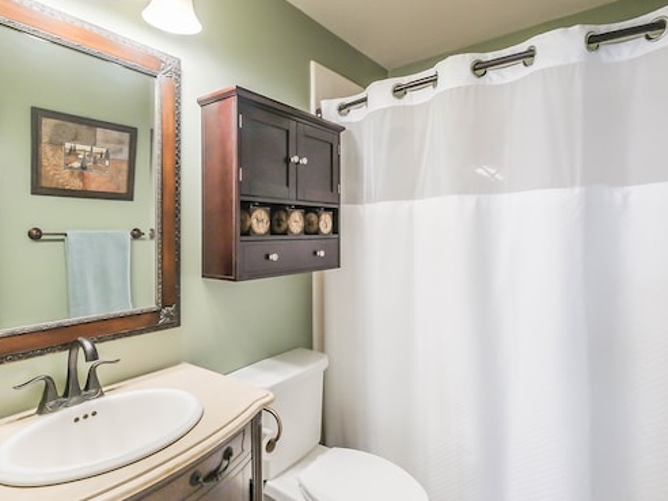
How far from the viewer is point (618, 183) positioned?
126 centimetres

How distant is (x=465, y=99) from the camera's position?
1.45 meters

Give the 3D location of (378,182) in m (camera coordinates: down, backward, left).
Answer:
(-0.32, -1.71, -0.20)

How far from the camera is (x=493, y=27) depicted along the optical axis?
1.99m

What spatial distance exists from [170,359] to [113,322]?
0.25 m

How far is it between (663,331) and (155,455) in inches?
58.6

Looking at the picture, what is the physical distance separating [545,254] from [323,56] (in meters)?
1.46

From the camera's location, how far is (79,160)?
40.1 inches

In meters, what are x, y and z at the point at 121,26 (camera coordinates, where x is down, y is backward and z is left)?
(-0.71, -1.10, 0.68)

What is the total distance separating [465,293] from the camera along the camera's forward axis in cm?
149

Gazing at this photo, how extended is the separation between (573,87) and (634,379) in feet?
3.25

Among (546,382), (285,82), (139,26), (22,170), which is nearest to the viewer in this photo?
(22,170)

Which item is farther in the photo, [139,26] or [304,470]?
[304,470]

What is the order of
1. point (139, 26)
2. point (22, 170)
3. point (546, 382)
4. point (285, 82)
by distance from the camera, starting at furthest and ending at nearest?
1. point (285, 82)
2. point (546, 382)
3. point (139, 26)
4. point (22, 170)

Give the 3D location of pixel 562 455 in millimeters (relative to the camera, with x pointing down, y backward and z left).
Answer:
(706, -1332, -785)

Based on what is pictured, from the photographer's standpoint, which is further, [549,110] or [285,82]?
[285,82]

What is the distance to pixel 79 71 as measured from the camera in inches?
39.8

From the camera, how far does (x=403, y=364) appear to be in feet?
5.51

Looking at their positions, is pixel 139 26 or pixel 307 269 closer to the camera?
pixel 139 26

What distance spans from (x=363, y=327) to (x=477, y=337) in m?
0.52

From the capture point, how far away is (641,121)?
4.00 feet

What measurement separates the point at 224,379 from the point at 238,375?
0.99 ft

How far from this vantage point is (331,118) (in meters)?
1.83
